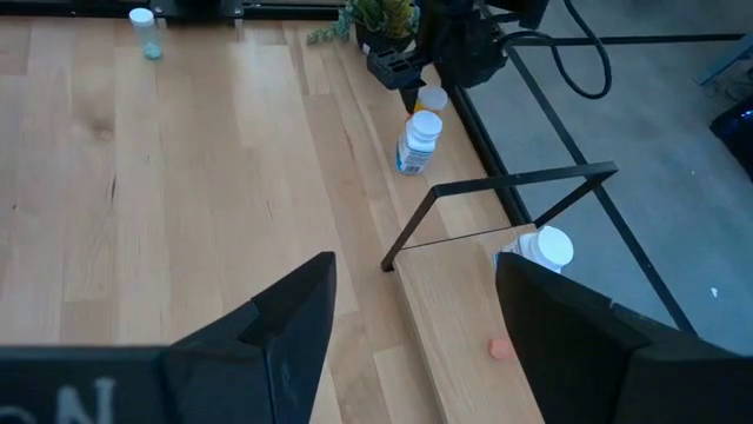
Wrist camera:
(1) If the white-capped bottle at (544,250) stays put, which way does the labelled white bottle at (419,140) go to reach it, right or left?
Solution: right
(2) Holding the shelf board at (453,318) in place, would the gripper need a rightward shift to come in line with it?
Solution: yes
(3) i'm wondering: would 0.2 m forward take the fingertips past the shelf board at (453,318)?
Solution: no
(4) The white-capped bottle at (544,250) is the goal: which vertical direction on screen gets the shelf board at (453,318) there?
Solution: up
(5) Does the white-capped bottle at (544,250) need to move down or up in the image so that it reaches the labelled white bottle at (419,140)?
Solution: up
